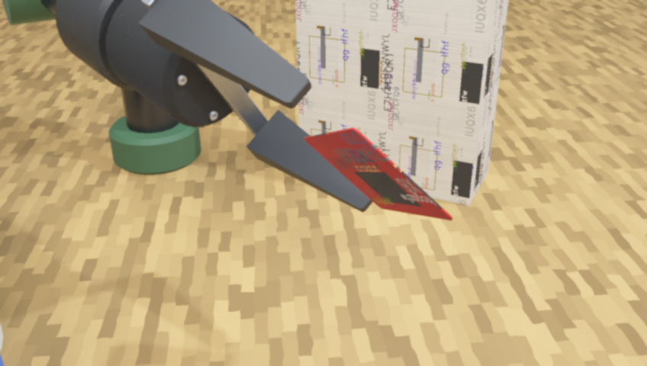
The scene depth at point (x=427, y=84) is 0.530 m.
In the real scene, point (x=460, y=185) and the card at (x=375, y=173) are separated by 0.279 m, point to point.
The range from the camera to the card at (x=375, y=173) is 0.292 m.
The range from the camera to point (x=339, y=242) is 0.515 m.
From the look of it, point (x=635, y=65) is 0.869 m from the camera.
Seen from the camera, point (x=434, y=107) lies at a depth of 0.536 m.
